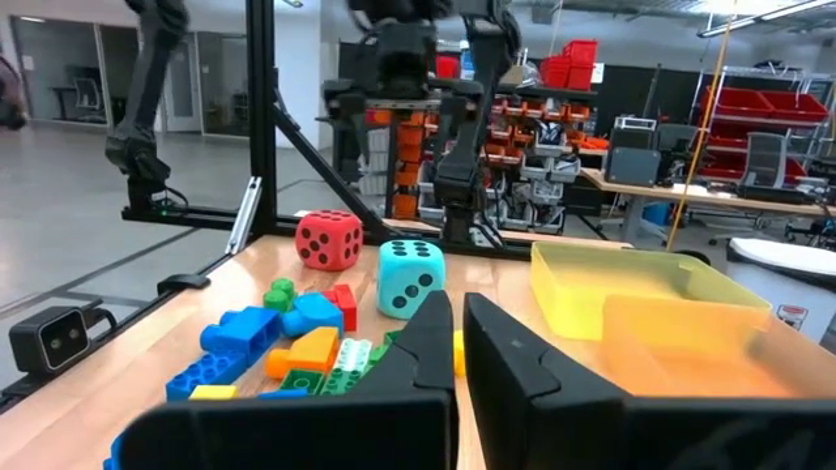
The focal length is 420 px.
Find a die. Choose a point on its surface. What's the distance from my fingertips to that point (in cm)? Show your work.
Where the fingertips would meet: at (461, 309), depth: about 10.9 cm
Die: at (410, 269), depth: about 51.0 cm
Forward = object depth - fingertip depth = 51.0 - 10.9 = 40.1 cm
Right of the fingertips: about -2.2 cm
Down from the fingertips: about 2.1 cm
Distance = sqrt(forward^2 + right^2 + down^2) = sqrt(40.1^2 + (-2.2)^2 + 2.1^2) = 40.2 cm
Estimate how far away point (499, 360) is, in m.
0.072
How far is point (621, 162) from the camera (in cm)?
223.5
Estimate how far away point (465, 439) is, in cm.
34.8
